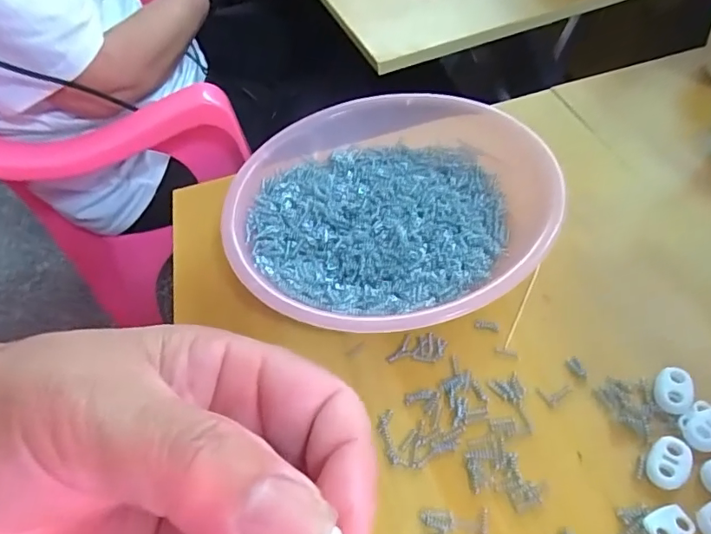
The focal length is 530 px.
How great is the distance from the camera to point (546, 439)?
236 mm

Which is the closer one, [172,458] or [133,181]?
[172,458]

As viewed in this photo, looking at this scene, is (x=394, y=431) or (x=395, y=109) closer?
(x=394, y=431)

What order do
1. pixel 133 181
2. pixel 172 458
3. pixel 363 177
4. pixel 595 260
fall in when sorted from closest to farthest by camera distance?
1. pixel 172 458
2. pixel 595 260
3. pixel 363 177
4. pixel 133 181

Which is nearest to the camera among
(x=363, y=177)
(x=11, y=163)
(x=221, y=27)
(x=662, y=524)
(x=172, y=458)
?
(x=172, y=458)

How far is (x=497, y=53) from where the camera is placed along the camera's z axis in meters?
0.537

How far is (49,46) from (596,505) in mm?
603

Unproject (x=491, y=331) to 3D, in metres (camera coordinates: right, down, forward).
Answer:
(0.070, 0.033, 0.276)

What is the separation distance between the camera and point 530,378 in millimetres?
258

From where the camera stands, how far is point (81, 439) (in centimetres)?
10.6

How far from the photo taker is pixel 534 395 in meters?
0.252

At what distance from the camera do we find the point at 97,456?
106mm

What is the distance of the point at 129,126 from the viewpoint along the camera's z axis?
0.574 m

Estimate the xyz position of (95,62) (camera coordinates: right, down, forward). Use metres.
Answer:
(-0.279, -0.220, 0.573)

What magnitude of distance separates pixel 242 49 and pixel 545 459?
75.3 centimetres

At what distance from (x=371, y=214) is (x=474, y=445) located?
0.468 ft

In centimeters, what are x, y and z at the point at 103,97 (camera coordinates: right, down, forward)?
(-27.0, -18.1, 57.0)

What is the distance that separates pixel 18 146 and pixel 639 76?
609 mm

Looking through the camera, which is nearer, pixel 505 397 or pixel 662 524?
pixel 662 524

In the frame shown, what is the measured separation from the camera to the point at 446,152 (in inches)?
14.15

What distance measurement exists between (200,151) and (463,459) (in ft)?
1.678

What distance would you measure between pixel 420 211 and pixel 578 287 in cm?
9.8

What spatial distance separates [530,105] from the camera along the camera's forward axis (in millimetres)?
406
